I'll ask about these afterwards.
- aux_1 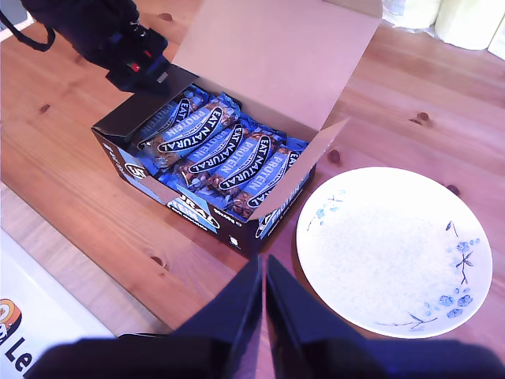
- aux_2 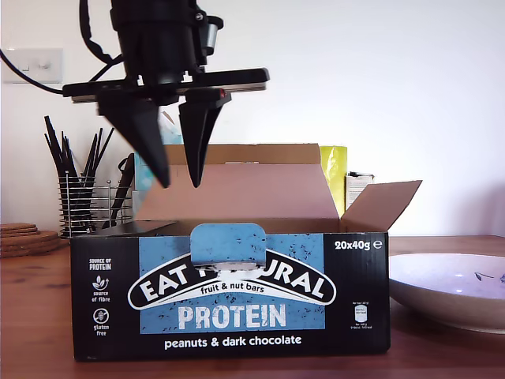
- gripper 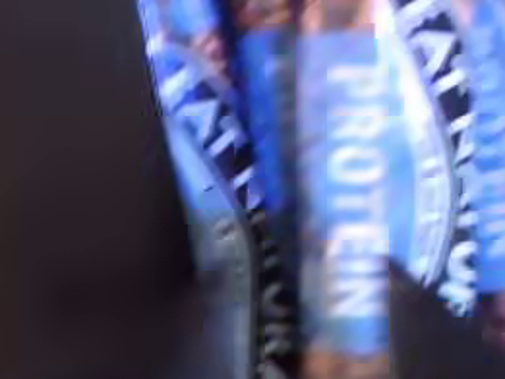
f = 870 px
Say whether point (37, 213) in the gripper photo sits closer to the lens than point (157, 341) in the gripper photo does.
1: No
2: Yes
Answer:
1: No
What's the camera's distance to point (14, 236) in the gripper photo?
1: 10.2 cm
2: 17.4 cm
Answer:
2: 17.4 cm
